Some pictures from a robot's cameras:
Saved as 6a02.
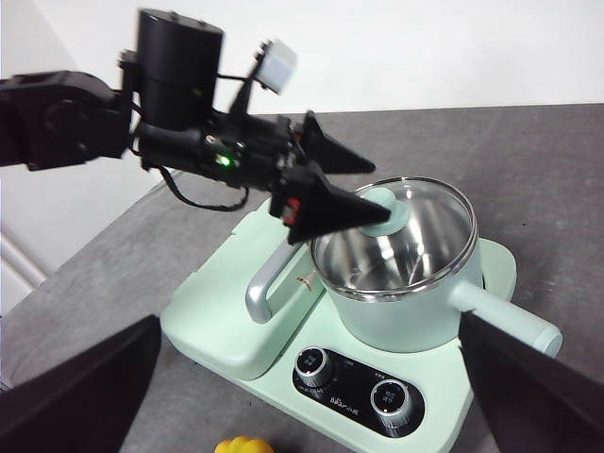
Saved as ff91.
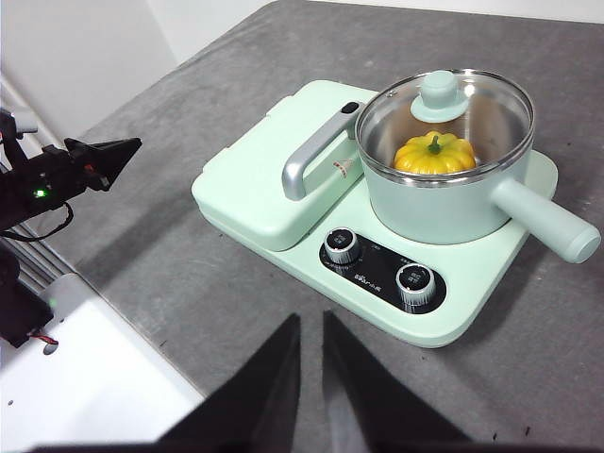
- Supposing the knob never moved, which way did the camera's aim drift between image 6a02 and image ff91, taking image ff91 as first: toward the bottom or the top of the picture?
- The top
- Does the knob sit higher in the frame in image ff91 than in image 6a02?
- Yes
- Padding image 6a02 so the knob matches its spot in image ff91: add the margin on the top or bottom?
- Bottom
